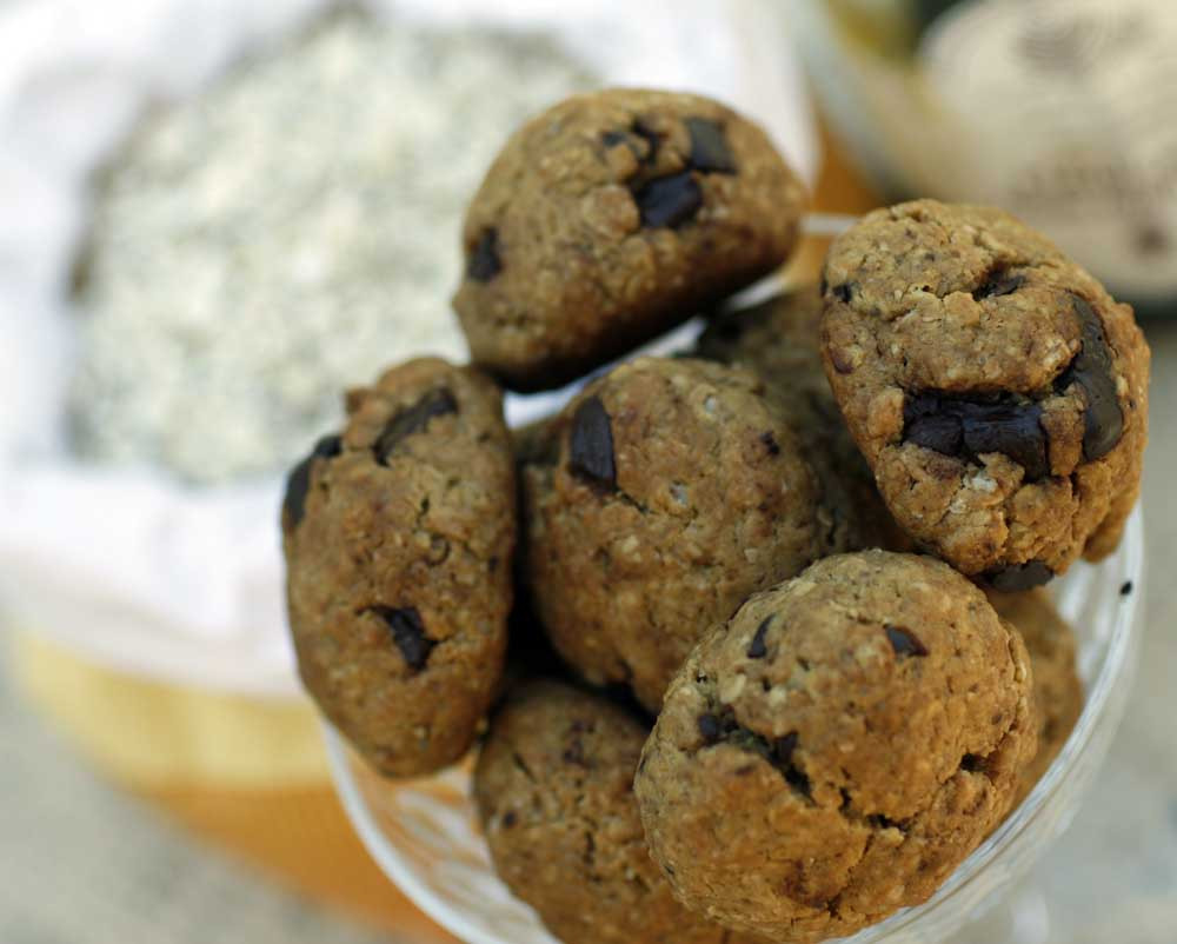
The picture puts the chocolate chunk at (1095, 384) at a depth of twenty-five centimetres.
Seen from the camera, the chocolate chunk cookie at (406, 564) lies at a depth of twenty-seven centimetres.
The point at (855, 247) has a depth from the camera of twenty-six centimetres.
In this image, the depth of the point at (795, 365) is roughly twenty-nine centimetres.
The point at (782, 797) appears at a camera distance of twenty-four centimetres.
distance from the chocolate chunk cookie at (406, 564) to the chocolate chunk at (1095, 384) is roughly nine centimetres
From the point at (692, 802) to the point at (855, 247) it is seven centimetres.
